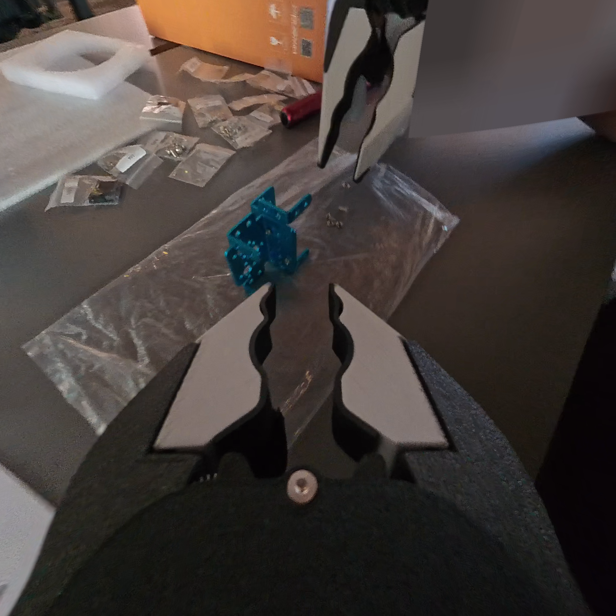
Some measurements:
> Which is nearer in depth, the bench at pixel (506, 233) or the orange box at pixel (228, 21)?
The bench
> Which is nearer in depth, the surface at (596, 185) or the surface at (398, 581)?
The surface at (398, 581)
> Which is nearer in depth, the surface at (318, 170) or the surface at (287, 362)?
The surface at (287, 362)
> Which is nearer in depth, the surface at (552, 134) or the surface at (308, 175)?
The surface at (308, 175)
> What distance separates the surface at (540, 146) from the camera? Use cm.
30.1 cm
